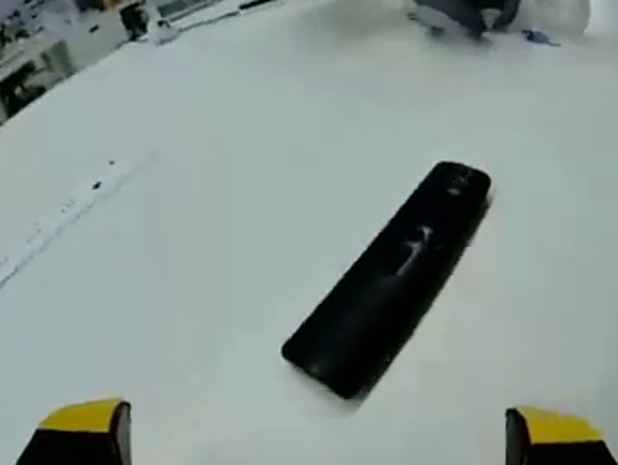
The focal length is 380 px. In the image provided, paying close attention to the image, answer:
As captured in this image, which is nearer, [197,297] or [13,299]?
[197,297]

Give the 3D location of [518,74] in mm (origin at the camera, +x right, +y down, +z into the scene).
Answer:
(209, -157, 312)

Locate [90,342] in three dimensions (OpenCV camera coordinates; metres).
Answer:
(-0.127, 0.064, 0.186)

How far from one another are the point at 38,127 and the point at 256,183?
482mm

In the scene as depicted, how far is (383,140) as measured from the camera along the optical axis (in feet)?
0.875

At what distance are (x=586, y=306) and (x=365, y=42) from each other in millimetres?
387

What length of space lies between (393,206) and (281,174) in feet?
0.276

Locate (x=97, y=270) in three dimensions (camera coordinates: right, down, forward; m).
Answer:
(-0.143, 0.027, 0.226)

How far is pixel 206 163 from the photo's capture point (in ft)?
0.938

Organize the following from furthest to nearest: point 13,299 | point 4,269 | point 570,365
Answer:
point 4,269 > point 13,299 > point 570,365

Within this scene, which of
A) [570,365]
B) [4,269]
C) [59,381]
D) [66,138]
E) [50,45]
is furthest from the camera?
[50,45]

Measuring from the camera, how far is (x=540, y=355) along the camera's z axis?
0.457ft

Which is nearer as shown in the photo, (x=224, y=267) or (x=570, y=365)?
(x=570, y=365)

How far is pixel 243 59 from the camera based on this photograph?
445mm

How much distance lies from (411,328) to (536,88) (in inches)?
10.79

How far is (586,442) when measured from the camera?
64 millimetres

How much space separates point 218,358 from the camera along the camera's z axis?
17.0cm

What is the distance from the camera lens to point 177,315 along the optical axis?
0.191 meters

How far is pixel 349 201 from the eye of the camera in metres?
0.228

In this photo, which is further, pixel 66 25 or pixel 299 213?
pixel 66 25

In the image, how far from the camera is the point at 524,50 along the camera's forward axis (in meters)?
0.352

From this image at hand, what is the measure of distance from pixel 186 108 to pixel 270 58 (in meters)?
0.130

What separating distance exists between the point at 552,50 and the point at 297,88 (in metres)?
0.313
